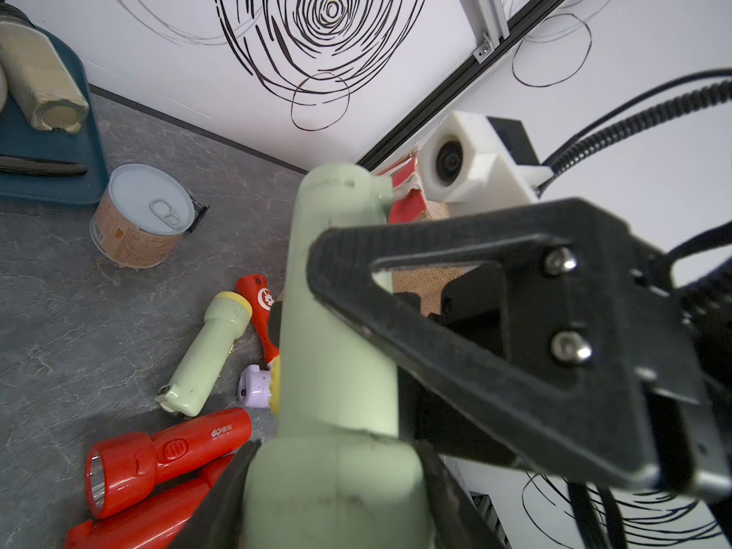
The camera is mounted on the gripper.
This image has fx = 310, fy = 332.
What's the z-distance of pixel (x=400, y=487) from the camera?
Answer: 66 mm
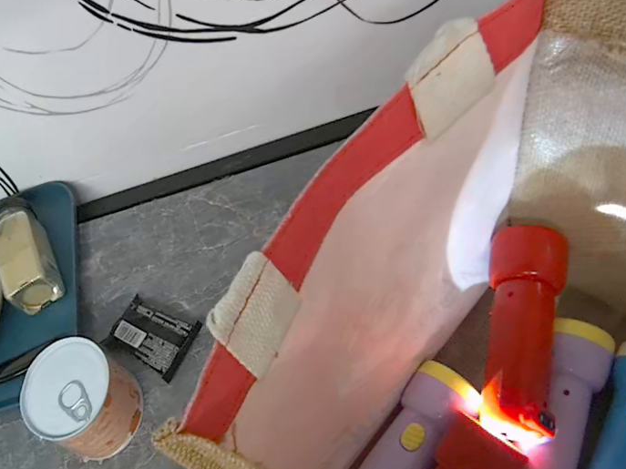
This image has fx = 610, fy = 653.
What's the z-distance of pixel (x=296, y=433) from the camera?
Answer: 310 mm
